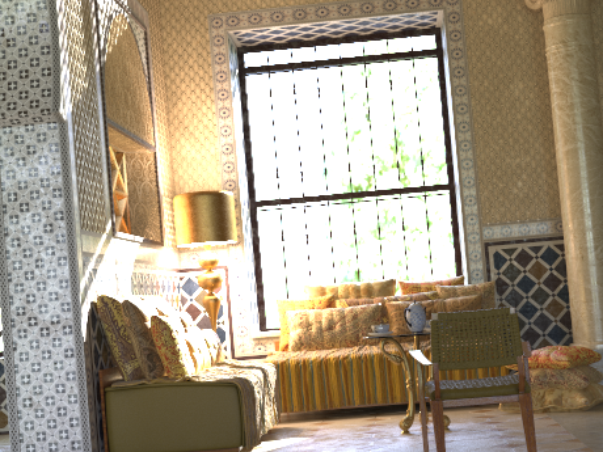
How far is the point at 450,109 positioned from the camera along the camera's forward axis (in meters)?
15.3

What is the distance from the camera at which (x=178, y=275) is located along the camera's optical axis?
48.8 ft

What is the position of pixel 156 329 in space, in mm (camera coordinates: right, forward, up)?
(-1301, 10433, -933)

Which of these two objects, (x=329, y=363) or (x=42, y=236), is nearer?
(x=42, y=236)

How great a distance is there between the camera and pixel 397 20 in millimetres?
15306

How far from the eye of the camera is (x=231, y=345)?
48.9ft

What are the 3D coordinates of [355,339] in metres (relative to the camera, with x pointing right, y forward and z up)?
(0.66, 13.99, -1.38)

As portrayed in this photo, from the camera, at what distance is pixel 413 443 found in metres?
10.5

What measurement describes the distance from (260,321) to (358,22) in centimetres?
422

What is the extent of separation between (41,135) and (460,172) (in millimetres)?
6342

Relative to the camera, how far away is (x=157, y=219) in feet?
45.7

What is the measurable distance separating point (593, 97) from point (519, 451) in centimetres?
582

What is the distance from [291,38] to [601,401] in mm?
6526

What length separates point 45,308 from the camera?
395 inches

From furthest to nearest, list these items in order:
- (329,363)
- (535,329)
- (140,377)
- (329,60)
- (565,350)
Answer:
(329,60) → (535,329) → (329,363) → (565,350) → (140,377)

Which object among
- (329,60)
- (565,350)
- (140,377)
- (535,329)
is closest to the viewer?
(140,377)

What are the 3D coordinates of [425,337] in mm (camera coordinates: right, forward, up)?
(1496, 13958, -1347)

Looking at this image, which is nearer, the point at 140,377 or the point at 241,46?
the point at 140,377

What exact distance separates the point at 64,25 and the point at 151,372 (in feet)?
10.5

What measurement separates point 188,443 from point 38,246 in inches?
85.1

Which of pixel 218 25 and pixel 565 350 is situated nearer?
pixel 565 350

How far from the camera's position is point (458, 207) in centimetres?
1540

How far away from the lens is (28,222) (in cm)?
1009
